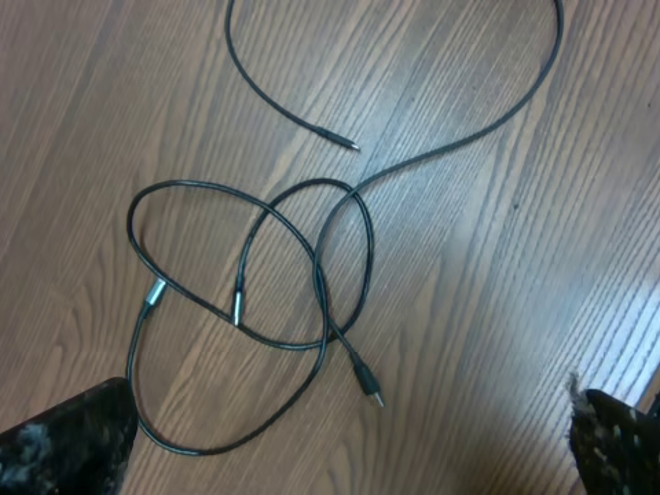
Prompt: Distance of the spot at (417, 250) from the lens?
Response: Maybe 14.8 inches.

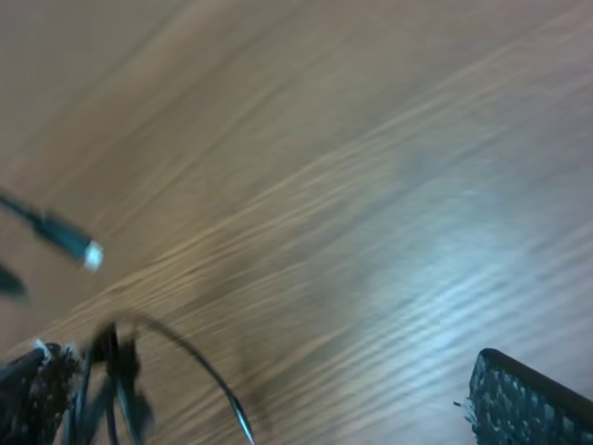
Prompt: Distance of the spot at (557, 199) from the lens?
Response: Maybe 12.0 inches.

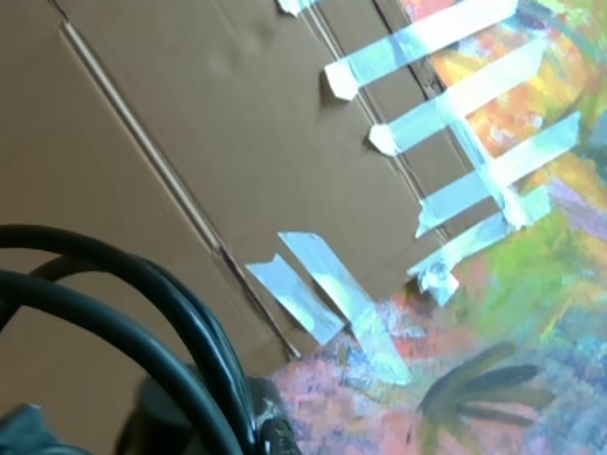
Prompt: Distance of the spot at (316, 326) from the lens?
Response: Maybe 33.1 inches.

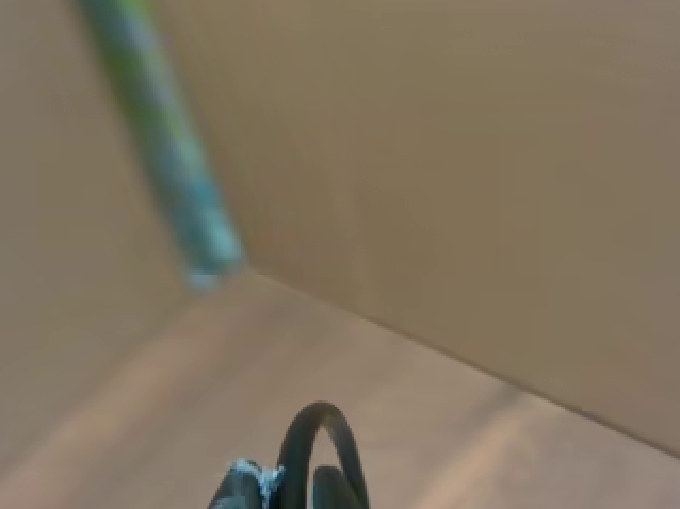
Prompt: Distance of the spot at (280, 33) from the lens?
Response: Maybe 21.6 inches.

